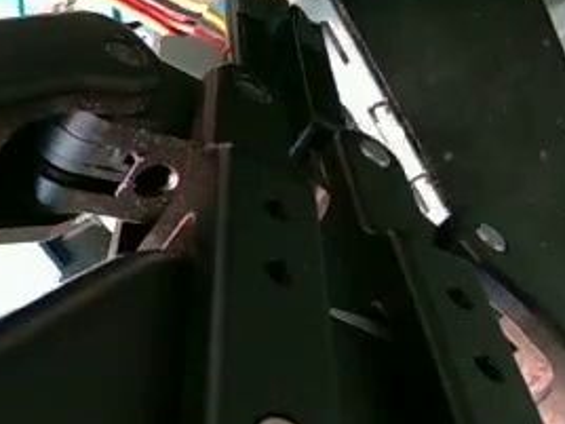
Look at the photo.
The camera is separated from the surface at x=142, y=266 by 0.086 m.
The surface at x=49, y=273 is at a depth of 0.214 m.
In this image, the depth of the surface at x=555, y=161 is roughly 0.192 m.
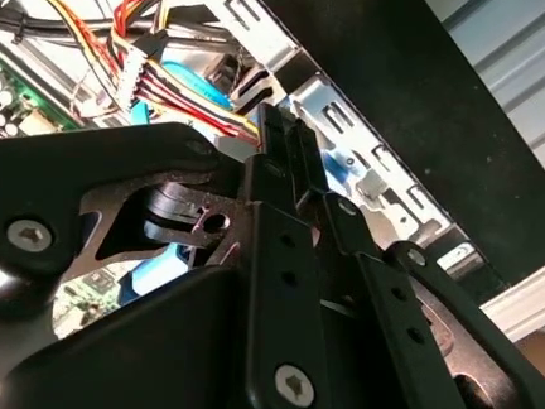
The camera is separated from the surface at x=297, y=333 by 0.075 m.
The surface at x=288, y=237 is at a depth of 0.096 m.
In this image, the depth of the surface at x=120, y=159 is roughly 0.096 m.
